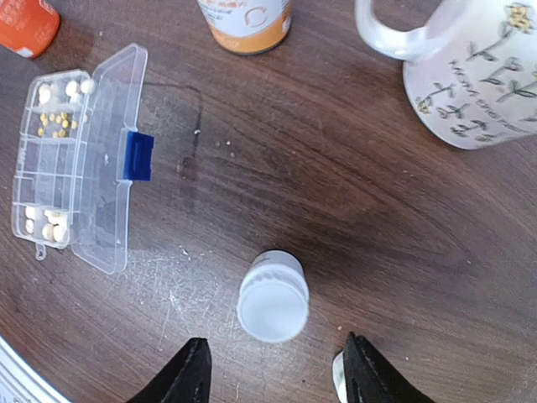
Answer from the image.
Operator: Would a gripper moving from the white cap @ (273, 308) to the flowered mug need to go rightward in the frame?
Robot: yes
Operator: To correct an aim that landed on the white cap @ (273, 308) when the flowered mug was the target, which way in the image should it move, left or right?
Robot: right
Operator: Ignoring the half of the frame that the part of the pill box @ (71, 184) is in, which half remains to look at, right or left?
Robot: right
Operator: Which direction, left or right, would a camera pan that heads away from the pill box @ (71, 184)?
Robot: right
